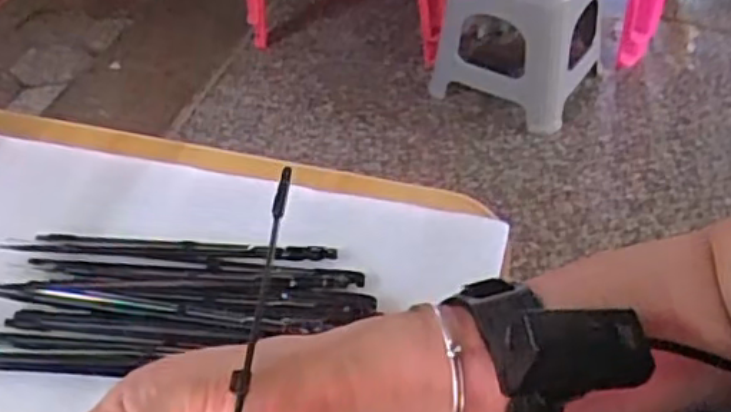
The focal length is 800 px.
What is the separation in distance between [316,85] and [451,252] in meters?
1.410

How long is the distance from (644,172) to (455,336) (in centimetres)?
133.7

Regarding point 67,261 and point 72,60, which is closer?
point 67,261

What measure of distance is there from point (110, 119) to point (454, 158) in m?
0.820

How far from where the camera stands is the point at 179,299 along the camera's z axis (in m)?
0.423

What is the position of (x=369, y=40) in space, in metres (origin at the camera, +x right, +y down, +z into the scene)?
(0.011, -0.398, 1.912)

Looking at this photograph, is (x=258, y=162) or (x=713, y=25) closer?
(x=258, y=162)

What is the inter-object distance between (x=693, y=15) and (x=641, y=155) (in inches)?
21.37

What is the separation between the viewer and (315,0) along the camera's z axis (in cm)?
214.9

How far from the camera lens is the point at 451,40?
166.6 cm

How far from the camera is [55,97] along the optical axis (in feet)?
6.158

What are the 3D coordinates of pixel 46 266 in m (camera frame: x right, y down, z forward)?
(-0.176, 0.033, 0.448)

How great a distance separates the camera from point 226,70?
189.2cm

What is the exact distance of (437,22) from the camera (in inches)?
71.98

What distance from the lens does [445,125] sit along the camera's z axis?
5.578ft

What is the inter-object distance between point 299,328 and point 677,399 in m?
0.186

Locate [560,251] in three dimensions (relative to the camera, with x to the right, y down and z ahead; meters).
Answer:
(0.349, 0.081, 1.420)

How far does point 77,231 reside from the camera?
46.9 centimetres

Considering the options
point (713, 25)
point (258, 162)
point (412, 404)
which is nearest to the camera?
point (412, 404)

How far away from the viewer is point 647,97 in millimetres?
1737

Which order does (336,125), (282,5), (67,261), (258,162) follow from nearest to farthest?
(67,261) → (258,162) → (336,125) → (282,5)

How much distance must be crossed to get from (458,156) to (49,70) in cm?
100.2

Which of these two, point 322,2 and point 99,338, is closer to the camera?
point 99,338
